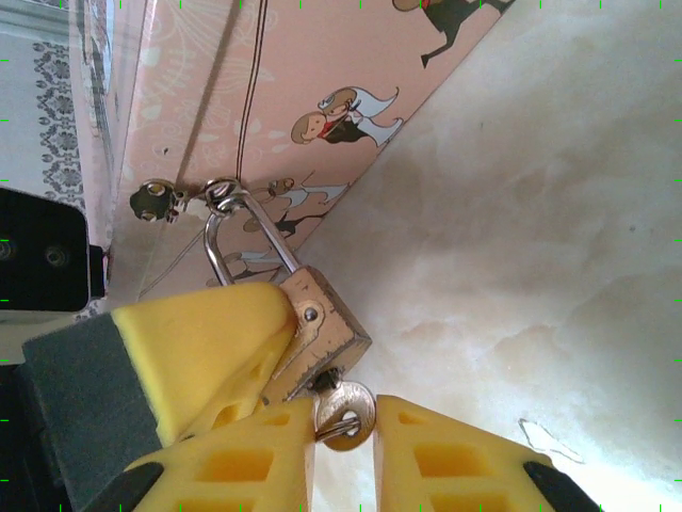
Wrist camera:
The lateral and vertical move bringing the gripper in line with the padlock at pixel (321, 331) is 0.5 centimetres left and 1.4 centimetres up.
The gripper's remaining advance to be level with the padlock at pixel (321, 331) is 1.4 centimetres.
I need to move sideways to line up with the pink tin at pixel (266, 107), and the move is 2.1 centimetres left.
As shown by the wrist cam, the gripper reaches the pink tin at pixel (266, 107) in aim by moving up.
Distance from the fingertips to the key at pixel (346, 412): 0.3 centimetres.
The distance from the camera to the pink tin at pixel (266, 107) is 11.5 centimetres.
